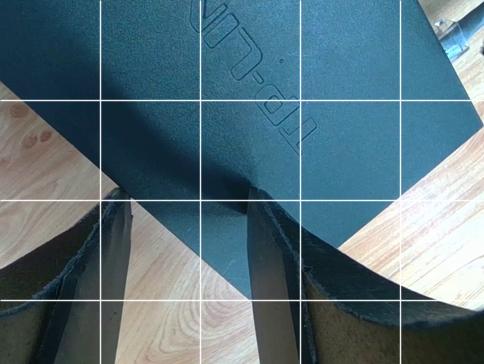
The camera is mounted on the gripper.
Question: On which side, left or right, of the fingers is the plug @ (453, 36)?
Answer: Right.

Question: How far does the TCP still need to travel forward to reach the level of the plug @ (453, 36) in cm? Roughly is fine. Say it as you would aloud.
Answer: Four centimetres.

